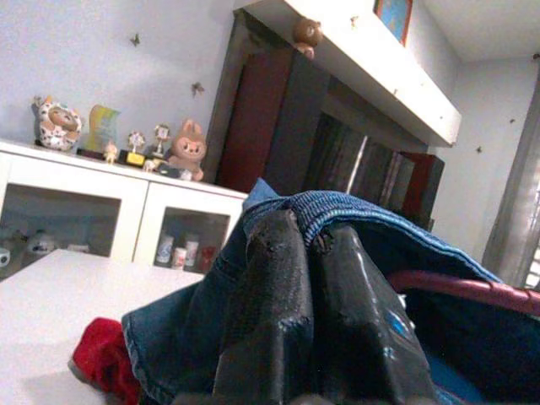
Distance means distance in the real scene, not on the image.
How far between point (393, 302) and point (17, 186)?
0.899 m

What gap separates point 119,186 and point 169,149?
41.6 centimetres

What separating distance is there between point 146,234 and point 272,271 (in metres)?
0.941

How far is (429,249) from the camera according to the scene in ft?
0.357

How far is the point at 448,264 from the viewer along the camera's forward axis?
0.376 feet

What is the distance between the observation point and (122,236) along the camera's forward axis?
0.898 metres

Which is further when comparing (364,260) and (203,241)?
(203,241)

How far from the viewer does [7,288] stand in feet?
1.470

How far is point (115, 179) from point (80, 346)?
23.89 inches

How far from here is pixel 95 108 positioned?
3.409 ft

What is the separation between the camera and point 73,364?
0.317m

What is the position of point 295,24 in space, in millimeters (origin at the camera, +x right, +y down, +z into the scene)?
(93, -686, 1330)

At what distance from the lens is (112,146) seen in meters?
1.057

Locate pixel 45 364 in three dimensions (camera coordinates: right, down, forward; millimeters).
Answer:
(-204, 149, 307)

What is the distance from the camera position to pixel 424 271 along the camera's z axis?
117mm

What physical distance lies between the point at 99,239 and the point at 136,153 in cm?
35.9

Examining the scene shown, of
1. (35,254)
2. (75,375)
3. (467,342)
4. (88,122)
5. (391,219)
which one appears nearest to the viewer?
(391,219)

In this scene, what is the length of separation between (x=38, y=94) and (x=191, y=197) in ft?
1.790

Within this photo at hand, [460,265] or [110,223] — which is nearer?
[460,265]

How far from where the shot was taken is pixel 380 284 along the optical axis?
0.219 ft

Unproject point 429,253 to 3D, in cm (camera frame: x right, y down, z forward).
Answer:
(5.1, 1.7, 11.0)

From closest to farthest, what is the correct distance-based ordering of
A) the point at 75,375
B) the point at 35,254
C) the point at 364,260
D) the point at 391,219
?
the point at 364,260
the point at 391,219
the point at 75,375
the point at 35,254
